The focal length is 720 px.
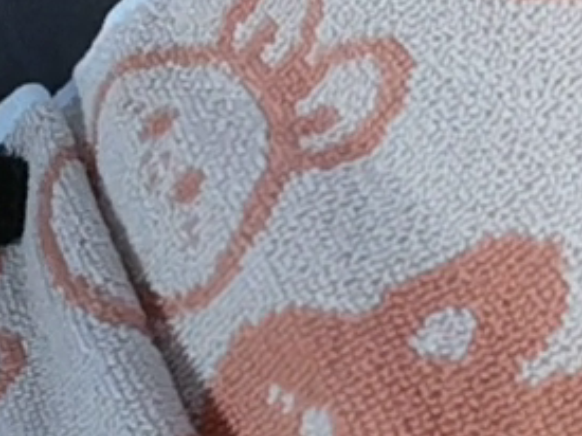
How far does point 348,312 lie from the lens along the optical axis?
0.306ft

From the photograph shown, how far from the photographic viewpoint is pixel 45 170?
12.4 centimetres

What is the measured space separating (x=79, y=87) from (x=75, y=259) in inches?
1.63

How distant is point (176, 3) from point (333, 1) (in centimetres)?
3.4

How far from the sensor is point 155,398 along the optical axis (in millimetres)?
101

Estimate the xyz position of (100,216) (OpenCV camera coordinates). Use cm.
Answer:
(-3.2, 0.0, 12.0)

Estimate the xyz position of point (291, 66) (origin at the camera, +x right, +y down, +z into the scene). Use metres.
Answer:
(0.000, -0.023, 0.109)

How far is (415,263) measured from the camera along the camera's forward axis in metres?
0.091

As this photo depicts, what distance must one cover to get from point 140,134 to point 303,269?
4.2 centimetres

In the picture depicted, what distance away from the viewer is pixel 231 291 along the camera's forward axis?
4.08 inches

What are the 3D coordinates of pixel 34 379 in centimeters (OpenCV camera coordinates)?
(-4.2, 2.6, 11.0)

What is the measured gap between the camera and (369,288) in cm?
9.3

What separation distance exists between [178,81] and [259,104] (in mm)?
18

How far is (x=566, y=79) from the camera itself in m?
0.088

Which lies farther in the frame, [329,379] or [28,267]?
[28,267]

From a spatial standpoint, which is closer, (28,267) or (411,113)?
(411,113)

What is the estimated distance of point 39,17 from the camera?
0.168 m

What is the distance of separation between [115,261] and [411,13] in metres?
0.060

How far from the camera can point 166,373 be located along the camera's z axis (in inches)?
4.10
